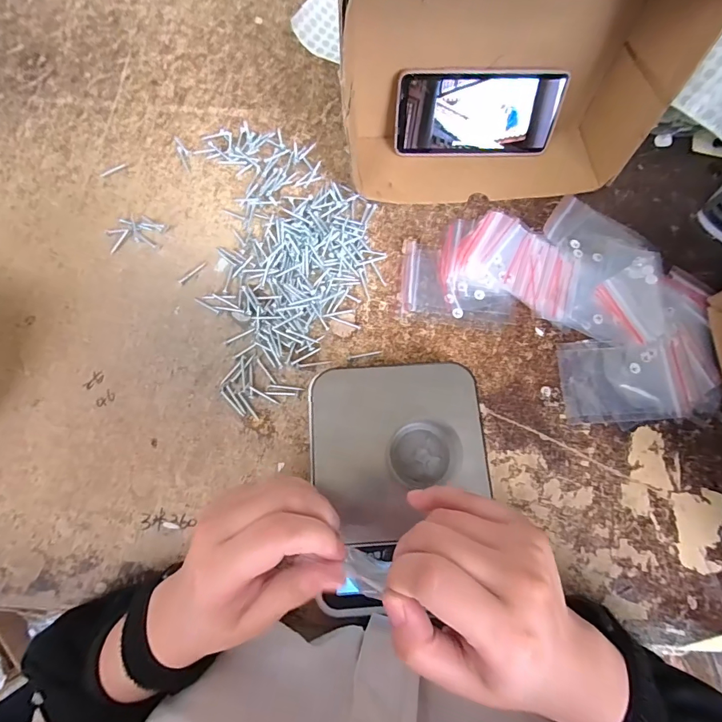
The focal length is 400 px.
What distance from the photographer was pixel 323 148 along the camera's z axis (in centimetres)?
45.3

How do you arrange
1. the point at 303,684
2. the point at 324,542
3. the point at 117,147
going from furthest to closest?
the point at 117,147 > the point at 303,684 > the point at 324,542

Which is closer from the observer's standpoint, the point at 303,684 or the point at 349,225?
the point at 303,684

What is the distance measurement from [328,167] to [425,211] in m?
0.120

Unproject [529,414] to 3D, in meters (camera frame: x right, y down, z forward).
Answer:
(0.156, 0.049, 0.372)

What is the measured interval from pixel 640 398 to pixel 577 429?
0.068m

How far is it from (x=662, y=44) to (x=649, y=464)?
0.355 metres

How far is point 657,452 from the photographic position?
362 millimetres

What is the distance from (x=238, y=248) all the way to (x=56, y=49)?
363 millimetres

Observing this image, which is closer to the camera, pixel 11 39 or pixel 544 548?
pixel 544 548

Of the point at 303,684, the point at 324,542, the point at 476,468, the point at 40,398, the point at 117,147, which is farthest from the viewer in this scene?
the point at 117,147

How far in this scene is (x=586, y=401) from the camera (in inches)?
14.78

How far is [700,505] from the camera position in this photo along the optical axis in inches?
13.75

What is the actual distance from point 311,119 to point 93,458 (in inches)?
16.58

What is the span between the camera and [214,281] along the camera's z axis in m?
0.403

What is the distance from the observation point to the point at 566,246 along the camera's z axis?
40.9 cm

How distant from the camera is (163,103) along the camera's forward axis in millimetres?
468

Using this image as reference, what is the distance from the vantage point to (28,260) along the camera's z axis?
0.407 metres

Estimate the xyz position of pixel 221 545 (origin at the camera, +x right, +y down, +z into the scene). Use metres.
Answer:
(-0.066, 0.087, 0.190)

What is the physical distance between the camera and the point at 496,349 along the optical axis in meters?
0.388

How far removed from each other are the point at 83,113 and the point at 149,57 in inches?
4.18

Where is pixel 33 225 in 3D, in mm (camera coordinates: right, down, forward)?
(-340, -141, 419)
